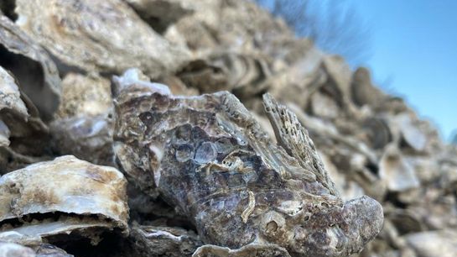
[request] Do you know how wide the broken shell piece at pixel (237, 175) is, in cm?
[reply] 4.9 cm
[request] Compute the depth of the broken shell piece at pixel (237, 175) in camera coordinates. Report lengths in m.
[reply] 0.277 m
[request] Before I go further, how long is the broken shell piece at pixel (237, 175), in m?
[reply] 0.095 m
